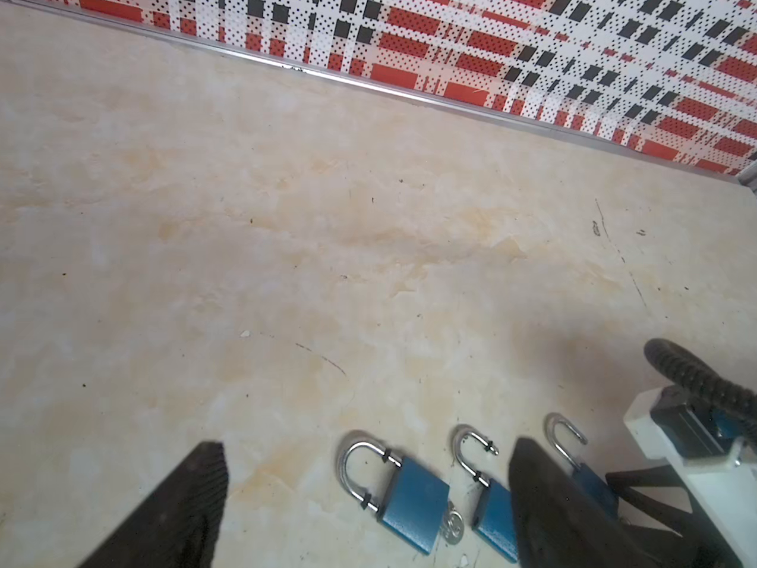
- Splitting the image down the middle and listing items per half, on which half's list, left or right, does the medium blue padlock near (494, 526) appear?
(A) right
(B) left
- A
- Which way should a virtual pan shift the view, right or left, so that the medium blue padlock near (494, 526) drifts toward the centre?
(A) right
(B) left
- A
